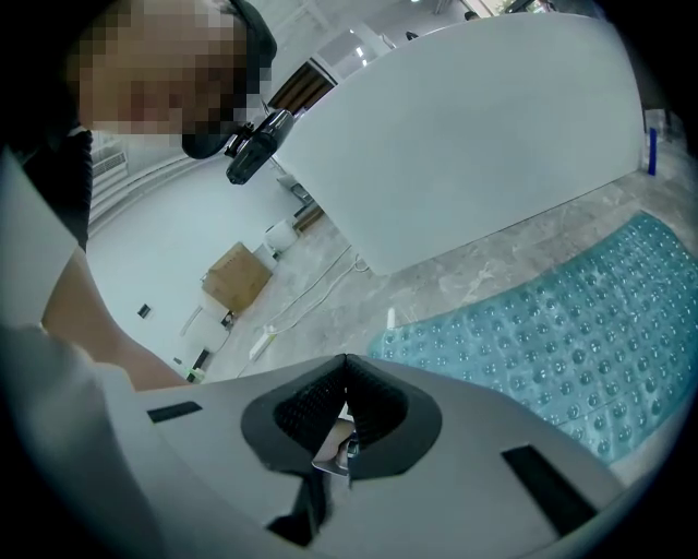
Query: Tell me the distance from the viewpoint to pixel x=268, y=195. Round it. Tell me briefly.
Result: Estimated at 345 cm.
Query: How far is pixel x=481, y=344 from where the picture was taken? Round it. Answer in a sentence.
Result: I'd say 27 cm.
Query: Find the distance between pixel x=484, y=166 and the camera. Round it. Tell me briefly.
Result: Estimated at 31 cm.
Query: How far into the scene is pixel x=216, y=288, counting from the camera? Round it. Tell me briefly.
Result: 179 cm, roughly.
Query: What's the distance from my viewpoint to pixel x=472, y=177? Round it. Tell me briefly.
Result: Maybe 34 cm.
